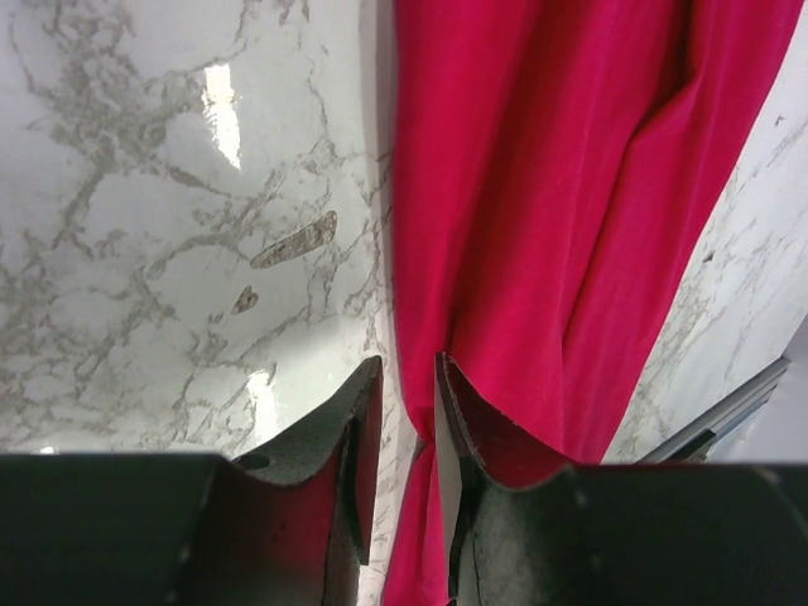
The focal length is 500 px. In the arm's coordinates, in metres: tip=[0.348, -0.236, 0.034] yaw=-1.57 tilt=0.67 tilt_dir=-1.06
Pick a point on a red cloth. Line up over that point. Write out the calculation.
Red cloth: at (571, 131)
Spot straight below the gripper: (364, 329)
Offset right in the picture ≈ 0.065 m
Offset up in the picture ≈ 0.059 m
Picture right, in the arm's axes = (cos(yaw), sin(yaw)) = (cos(-1.57), sin(-1.57)) = (0.001, -1.000)
Picture up, in the arm's axes = (-sin(yaw), cos(yaw)) = (1.000, 0.001)
Move = offset right × picture right + offset up × picture up = 0.065 × (0.001, -1.000) + 0.059 × (1.000, 0.001) = (0.059, -0.065) m
Target = tip + move = (0.348, -0.236) + (0.059, -0.065) = (0.407, -0.301) m
Length of the move = √(0.059² + (-0.065)²) = 0.088 m
Already lined up (within 0.02 m)? 0.088 ≥ 0.02, so no
